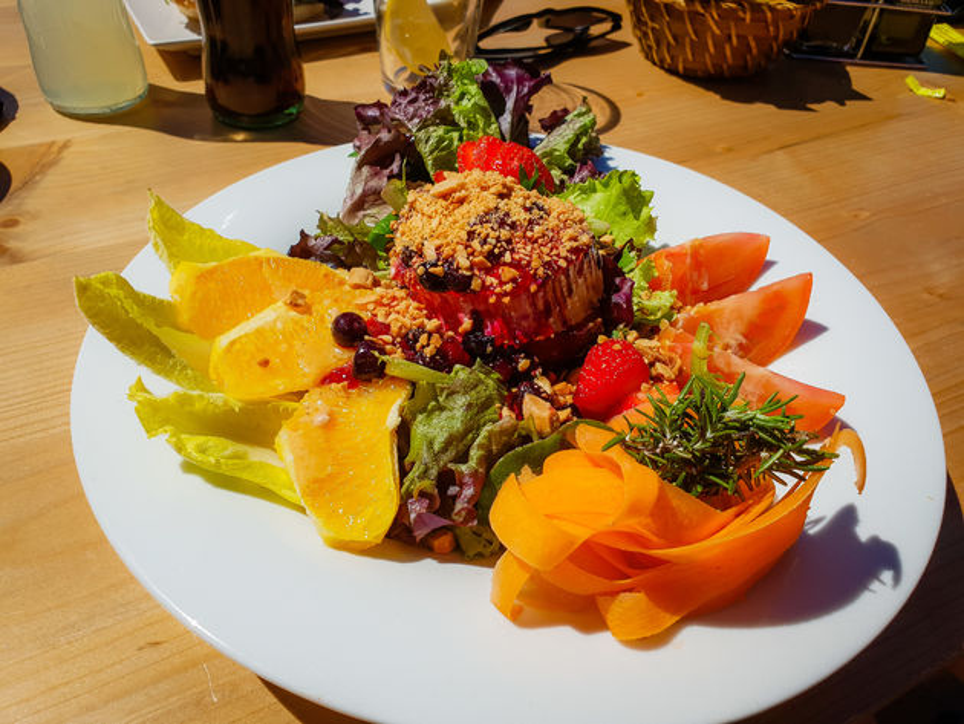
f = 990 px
Question: Planning a pinch grasp on the red tartare patty: how wide is it?
Answer: 7.5 cm

Question: Looking at the herb garnish, how wide is it?
Answer: 5.9 cm

Question: What is the length of the shaved carrot ribbon at its widest or tallest, whichever is longer?
Answer: 9.4 cm

Question: How far is the orange segment seen at [242, 288] away from the herb garnish seen at [721, 438]?
Answer: 16.4 cm

